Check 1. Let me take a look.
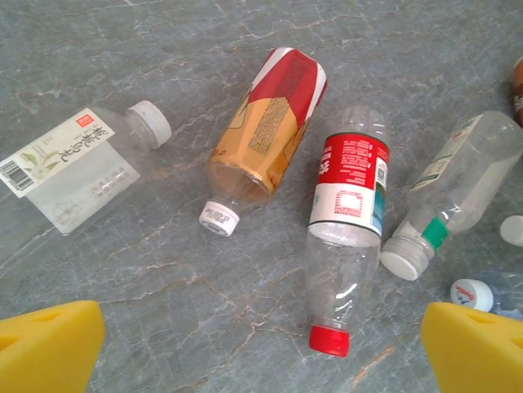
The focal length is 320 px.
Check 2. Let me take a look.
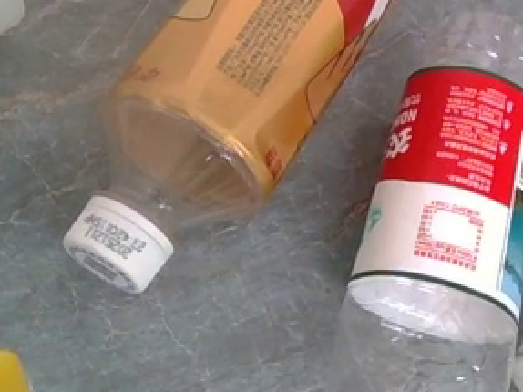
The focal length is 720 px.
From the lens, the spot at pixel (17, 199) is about 26.6cm away.
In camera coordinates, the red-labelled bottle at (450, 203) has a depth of 25.0cm.
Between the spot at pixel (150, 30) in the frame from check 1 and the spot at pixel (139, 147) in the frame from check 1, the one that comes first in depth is the spot at pixel (139, 147) in the frame from check 1.
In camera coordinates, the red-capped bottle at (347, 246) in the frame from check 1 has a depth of 26.0cm.
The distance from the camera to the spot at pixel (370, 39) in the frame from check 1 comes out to 42.6cm.
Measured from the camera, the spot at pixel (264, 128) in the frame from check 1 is 26.7cm away.
